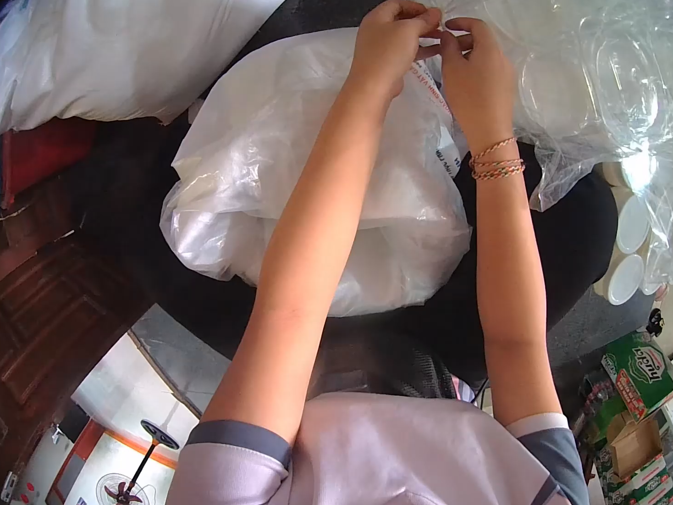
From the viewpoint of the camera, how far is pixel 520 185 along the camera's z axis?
206 mm

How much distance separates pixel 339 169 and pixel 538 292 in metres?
0.22

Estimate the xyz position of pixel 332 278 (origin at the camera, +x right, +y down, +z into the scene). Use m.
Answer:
(-0.004, 0.025, 0.267)

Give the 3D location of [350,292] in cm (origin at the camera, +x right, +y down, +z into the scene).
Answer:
(1.9, 5.6, 38.7)

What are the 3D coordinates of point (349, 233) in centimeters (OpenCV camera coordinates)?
(1.2, -1.7, 26.0)

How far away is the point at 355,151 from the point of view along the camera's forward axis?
0.720 feet

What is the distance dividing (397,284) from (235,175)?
0.26 metres

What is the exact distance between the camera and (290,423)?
189 mm

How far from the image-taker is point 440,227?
27.3 centimetres

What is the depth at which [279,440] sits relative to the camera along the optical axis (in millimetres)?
165

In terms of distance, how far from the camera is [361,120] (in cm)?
20.8

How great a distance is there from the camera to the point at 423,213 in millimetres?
261

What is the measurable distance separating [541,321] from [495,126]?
0.20 metres

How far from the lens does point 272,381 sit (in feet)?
0.64

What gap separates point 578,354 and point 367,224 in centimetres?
120.9

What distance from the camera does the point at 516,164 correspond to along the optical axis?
19.7 cm
